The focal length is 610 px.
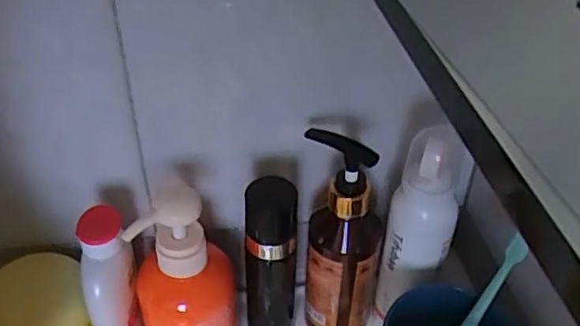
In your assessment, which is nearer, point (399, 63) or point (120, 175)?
point (399, 63)

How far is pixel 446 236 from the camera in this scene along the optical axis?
1.353ft

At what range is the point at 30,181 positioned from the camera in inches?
16.85

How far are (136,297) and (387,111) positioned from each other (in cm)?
22.3

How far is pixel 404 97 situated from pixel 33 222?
0.948 feet

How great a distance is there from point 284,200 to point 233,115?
0.343 feet

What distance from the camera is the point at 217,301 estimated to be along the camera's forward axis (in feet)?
1.391

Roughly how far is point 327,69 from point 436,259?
0.149 meters

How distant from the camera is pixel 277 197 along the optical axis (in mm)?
395

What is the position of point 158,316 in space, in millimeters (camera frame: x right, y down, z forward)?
(-97, 113, 433)

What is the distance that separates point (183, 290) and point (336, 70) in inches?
7.24

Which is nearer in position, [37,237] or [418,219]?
[418,219]

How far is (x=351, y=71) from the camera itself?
40.7cm

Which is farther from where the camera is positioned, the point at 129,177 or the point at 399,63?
the point at 129,177

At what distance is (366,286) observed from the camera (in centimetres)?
45.5

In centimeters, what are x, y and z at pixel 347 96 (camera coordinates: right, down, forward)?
(3.9, -4.6, 42.6)

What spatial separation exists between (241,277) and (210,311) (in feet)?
0.304

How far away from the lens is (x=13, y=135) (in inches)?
15.77

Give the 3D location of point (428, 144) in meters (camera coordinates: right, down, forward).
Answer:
(0.083, -0.011, 0.381)

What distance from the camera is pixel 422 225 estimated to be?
0.411 m

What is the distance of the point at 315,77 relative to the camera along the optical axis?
0.421 m
